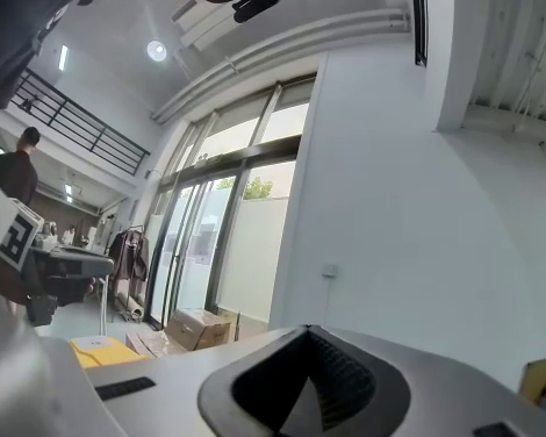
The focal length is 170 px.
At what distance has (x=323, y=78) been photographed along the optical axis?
200.1 centimetres

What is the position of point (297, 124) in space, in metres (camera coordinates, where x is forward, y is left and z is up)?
(2.333, -0.305, 1.306)

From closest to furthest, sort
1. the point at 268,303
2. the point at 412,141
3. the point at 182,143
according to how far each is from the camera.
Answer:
the point at 412,141
the point at 268,303
the point at 182,143

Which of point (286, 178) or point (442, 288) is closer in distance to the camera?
point (442, 288)

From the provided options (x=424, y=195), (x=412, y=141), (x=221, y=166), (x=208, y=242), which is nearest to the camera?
(x=424, y=195)

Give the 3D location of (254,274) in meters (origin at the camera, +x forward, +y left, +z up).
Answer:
(1.695, 0.189, -0.549)

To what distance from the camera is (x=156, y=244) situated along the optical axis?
3.05 metres

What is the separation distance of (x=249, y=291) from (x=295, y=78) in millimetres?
3737

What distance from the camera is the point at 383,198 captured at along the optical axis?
103.3 centimetres

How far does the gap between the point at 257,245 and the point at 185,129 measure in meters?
4.32

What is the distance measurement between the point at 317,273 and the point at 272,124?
8.016ft

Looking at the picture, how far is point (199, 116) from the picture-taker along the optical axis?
434.8cm

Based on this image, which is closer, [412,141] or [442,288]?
[442,288]

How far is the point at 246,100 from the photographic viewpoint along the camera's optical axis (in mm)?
3618

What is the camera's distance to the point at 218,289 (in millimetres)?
1873

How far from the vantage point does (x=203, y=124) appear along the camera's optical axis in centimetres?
413.0

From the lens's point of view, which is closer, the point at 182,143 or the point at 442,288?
the point at 442,288

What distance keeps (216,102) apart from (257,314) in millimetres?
4516

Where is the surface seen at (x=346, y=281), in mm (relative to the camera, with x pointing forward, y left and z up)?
(956, -442, -384)

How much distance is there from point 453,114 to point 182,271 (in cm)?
340.2

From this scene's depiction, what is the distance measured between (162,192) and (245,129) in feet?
7.94

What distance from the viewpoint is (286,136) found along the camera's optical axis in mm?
2331

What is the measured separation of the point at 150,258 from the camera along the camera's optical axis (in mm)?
3045
